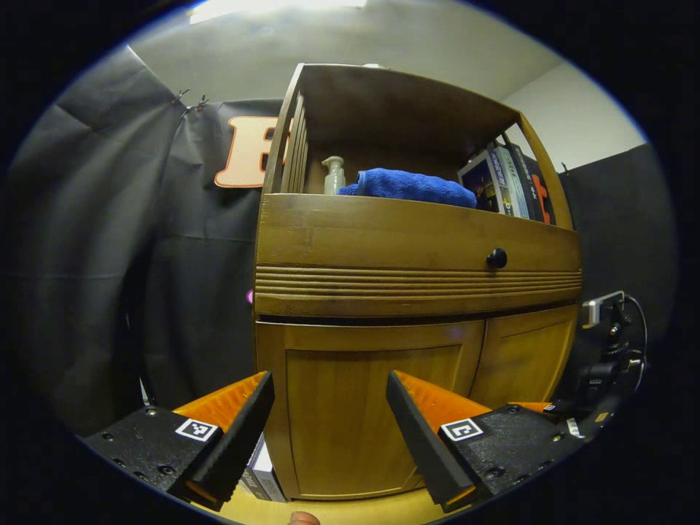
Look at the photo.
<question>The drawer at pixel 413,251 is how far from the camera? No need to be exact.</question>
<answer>23 centimeters.</answer>
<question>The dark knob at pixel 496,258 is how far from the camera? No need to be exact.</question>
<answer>23 centimeters.</answer>
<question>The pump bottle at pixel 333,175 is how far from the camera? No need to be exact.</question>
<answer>47 centimeters.</answer>
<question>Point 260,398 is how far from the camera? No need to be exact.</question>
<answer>10 centimeters.</answer>
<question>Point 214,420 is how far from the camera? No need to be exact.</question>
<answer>7 centimeters.</answer>
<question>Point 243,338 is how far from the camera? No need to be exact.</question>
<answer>55 centimeters.</answer>
